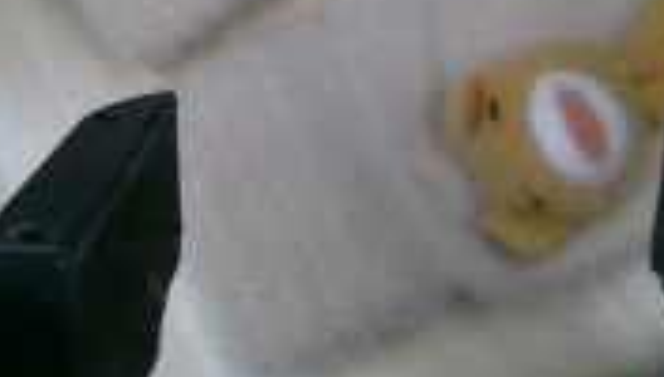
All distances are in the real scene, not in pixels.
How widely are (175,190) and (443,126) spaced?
0.095 m

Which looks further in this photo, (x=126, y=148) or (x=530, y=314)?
(x=530, y=314)

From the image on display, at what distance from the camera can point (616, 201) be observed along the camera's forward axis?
0.177 meters

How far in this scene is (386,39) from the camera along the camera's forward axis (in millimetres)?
190

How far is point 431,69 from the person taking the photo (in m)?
0.188

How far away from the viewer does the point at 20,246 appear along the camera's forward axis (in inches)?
2.71

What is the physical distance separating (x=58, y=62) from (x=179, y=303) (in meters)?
0.071

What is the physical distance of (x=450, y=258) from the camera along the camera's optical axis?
181 millimetres

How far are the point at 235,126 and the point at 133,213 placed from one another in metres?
0.106

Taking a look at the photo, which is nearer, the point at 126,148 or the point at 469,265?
the point at 126,148

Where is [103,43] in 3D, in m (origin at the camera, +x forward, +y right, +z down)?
(0.213, -0.060, -0.038)

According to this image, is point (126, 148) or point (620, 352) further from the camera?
point (620, 352)

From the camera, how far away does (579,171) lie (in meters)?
0.166

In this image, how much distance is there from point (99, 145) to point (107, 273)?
0.017 meters

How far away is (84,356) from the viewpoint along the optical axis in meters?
0.073

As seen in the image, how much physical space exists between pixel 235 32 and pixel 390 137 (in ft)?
0.174

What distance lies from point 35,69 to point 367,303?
0.107 m

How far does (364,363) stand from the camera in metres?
0.195

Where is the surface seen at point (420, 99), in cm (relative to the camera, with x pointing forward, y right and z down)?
(18.7, 2.0, -2.1)

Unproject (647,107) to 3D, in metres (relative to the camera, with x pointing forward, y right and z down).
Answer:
(0.177, 0.069, -0.018)

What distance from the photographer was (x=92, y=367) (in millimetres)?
75
